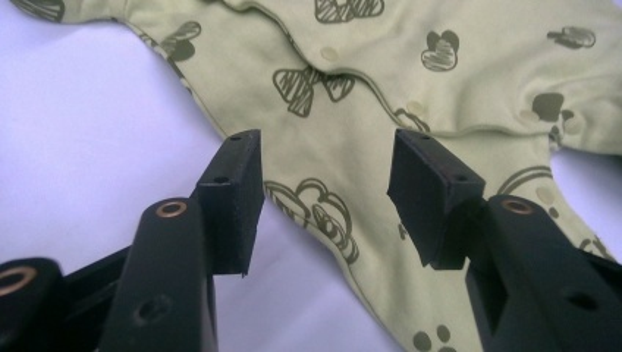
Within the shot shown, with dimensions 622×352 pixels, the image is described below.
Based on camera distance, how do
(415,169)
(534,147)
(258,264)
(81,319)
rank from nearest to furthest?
(81,319)
(415,169)
(258,264)
(534,147)

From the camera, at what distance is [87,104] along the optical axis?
0.517 ft

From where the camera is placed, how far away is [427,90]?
0.580 feet

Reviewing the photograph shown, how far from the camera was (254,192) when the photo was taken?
0.099m

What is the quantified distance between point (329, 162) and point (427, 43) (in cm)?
9.7

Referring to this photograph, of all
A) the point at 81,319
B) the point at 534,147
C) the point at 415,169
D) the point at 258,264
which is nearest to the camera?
the point at 81,319

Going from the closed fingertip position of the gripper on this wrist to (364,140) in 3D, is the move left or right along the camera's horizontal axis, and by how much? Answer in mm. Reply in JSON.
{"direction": "right", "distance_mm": 21}

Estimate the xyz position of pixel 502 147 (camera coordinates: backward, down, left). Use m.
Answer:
(-0.170, -0.016, -0.103)

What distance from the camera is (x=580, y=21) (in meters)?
0.203

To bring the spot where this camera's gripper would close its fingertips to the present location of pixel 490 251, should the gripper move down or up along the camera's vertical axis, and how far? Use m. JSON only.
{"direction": "down", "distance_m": 0.021}

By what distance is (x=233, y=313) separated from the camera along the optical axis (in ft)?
0.451

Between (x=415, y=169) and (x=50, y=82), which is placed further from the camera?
(x=50, y=82)

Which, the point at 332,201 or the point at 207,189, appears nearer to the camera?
the point at 207,189

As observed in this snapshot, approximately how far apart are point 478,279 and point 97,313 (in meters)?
0.083

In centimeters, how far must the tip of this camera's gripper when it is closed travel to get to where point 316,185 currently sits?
5.0

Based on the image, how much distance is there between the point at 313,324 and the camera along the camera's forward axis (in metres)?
0.139

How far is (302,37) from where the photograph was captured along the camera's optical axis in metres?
0.169

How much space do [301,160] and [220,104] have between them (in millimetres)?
49

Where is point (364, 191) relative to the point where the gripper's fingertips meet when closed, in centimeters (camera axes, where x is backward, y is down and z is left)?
(-4.9, 1.2, -2.1)

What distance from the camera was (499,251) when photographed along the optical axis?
2.61 inches

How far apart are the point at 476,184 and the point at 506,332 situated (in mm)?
33

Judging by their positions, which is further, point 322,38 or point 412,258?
point 322,38

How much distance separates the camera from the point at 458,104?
0.565 ft

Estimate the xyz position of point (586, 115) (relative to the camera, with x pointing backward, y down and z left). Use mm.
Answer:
(-165, -32, -143)

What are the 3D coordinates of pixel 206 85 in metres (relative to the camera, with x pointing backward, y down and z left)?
(-0.161, -0.046, 0.053)

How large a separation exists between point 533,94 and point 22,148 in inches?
10.07

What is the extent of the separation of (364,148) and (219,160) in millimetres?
84
